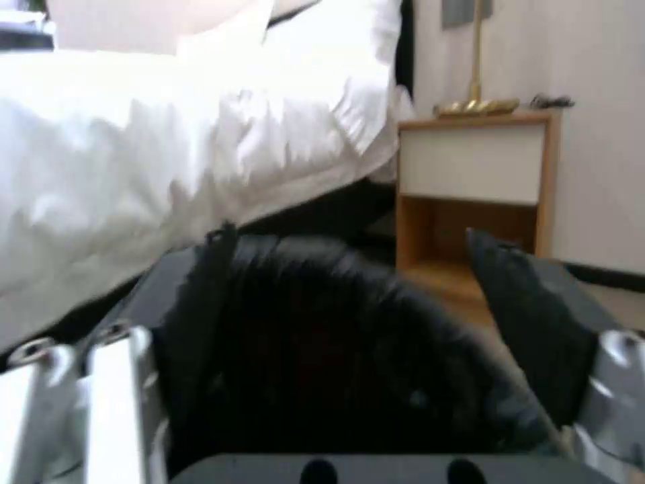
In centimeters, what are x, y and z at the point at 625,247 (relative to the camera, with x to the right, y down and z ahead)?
(92.3, 2.4, 100.8)

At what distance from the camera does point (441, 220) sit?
4.044 feet

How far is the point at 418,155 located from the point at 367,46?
15.20 inches

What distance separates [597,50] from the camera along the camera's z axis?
98.1cm

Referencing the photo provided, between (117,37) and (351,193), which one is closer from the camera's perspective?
(351,193)

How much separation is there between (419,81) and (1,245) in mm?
1290

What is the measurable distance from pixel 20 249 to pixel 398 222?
2.924ft

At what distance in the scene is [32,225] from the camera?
1.128 ft

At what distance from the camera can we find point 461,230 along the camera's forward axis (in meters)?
1.183

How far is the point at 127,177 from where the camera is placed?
0.421 meters

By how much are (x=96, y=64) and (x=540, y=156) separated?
2.875 feet

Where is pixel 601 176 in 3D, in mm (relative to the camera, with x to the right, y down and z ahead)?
(858, -141, 1016)

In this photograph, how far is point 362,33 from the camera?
1141 mm

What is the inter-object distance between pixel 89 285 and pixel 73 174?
10.0cm

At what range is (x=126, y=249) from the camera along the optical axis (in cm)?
42.8

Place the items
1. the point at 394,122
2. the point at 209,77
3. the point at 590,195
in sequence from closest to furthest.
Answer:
the point at 209,77 → the point at 394,122 → the point at 590,195

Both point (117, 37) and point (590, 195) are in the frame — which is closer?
point (590, 195)

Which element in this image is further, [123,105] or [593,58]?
[593,58]

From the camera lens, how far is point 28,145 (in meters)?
0.346

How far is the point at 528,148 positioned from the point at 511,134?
0.145 feet

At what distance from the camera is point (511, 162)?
31.81 inches

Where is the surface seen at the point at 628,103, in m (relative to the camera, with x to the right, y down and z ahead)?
(0.883, -0.290, 0.958)

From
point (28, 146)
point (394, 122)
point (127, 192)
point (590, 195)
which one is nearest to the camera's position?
point (28, 146)
